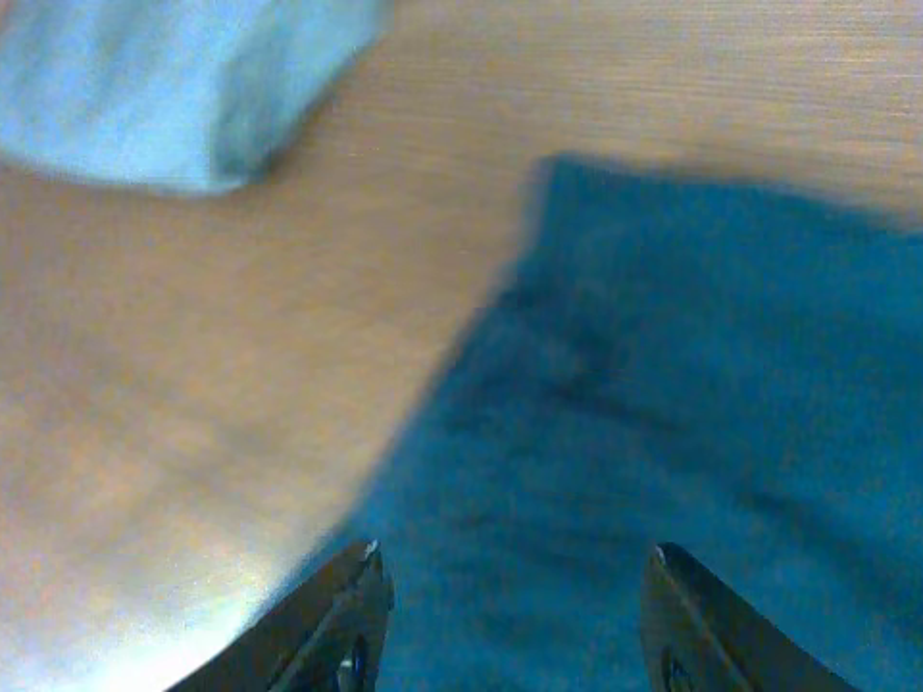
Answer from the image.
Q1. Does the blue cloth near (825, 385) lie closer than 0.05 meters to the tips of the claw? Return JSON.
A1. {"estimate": false}

